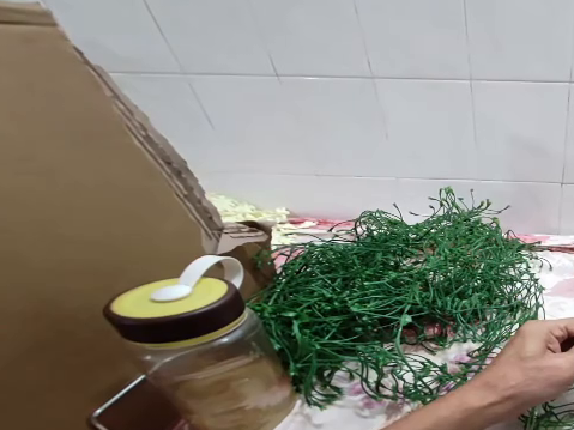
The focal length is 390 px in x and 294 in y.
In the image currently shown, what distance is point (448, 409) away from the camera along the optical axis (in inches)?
9.21

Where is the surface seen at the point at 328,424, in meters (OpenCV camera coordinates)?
(0.018, 0.242, 0.359)

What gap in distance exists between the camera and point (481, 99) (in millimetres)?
593

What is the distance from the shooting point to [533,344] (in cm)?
23.4

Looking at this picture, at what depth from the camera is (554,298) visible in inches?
16.50

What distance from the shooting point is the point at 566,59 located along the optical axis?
0.497 m

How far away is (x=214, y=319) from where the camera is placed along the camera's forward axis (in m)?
0.322

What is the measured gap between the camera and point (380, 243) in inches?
19.95

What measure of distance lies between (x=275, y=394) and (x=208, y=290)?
0.143 m

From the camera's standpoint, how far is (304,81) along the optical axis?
2.424 feet

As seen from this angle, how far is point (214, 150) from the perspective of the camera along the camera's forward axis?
912 millimetres

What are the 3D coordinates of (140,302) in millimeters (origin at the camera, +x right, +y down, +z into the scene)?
(-82, 75, 330)

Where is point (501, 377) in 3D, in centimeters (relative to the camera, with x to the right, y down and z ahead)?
(11.9, 14.3, 22.7)
